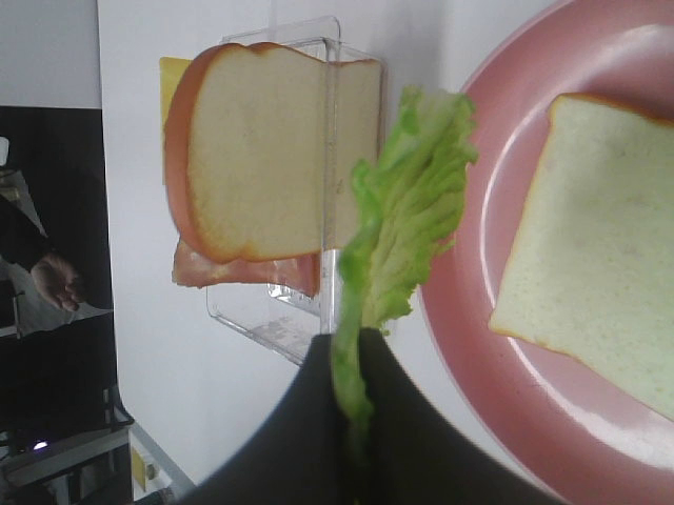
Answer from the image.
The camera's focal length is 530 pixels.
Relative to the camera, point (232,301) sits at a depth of 15.5 in.
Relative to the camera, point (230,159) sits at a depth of 8.8 in.
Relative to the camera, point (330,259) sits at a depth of 11.1 in.
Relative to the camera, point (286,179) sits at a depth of 9.9 in.
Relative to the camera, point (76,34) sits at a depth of 24.5 in.
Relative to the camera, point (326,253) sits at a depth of 11.0 in.
